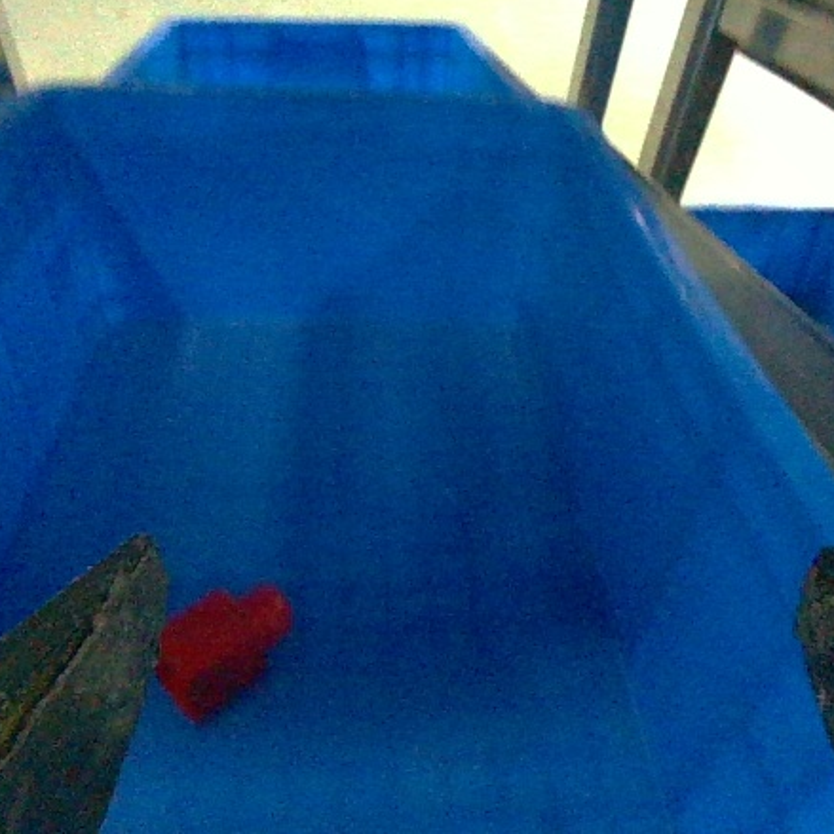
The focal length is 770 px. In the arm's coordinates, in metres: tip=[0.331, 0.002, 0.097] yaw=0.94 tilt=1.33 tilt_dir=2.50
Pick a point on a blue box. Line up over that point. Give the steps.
Blue box: at (18, 303)
Where the gripper would land: below the image
Offset right in the image ≈ -0.208 m
Offset up in the image ≈ 0.257 m
Image right, in the arm's axes = (cos(yaw), sin(yaw)) = (cos(0.94), sin(0.94)) = (0.590, 0.808)
Image up, in the arm's axes = (-sin(yaw), cos(yaw)) = (-0.808, 0.590)
Move = offset right × image right + offset up × image up = -0.208 × (0.590, 0.808) + 0.257 × (-0.808, 0.590) = (-0.330, -0.016) m
New position = tip + move = (0.331, 0.002) + (-0.330, -0.016) = (0.001, -0.014) m
Distance to move = √((-0.330)² + (-0.016)²) = 0.330 m
Lined up to begin with (within 0.02 m)? 0.330 ≥ 0.02, so no
